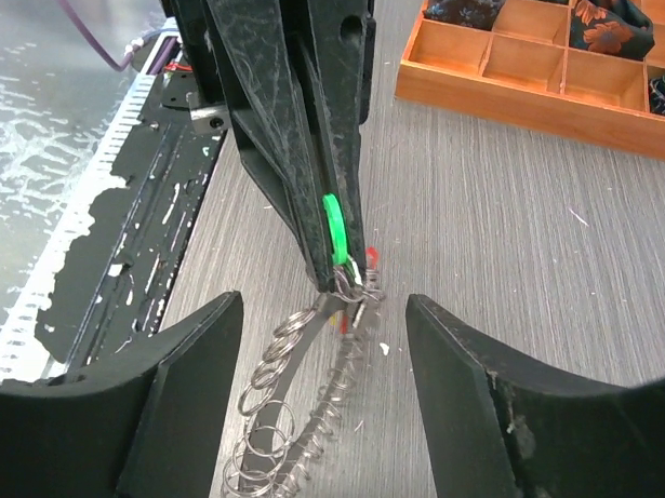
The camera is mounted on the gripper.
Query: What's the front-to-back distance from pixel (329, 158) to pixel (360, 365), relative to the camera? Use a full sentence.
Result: The depth of pixel (360, 365) minus the depth of pixel (329, 158) comes out to 0.209 metres.
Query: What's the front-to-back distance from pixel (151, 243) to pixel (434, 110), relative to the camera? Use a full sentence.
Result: The depth of pixel (434, 110) minus the depth of pixel (151, 243) comes out to 0.095 metres.
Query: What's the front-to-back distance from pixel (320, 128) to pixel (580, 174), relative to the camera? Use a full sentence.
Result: The depth of pixel (580, 174) minus the depth of pixel (320, 128) comes out to 0.313 metres.
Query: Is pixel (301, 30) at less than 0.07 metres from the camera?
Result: No
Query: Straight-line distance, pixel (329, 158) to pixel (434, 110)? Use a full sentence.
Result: The Euclidean distance from pixel (329, 158) to pixel (434, 110) measures 0.398 metres.
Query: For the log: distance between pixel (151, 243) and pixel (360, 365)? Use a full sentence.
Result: Pixel (151, 243) and pixel (360, 365) sit about 0.224 metres from each other.
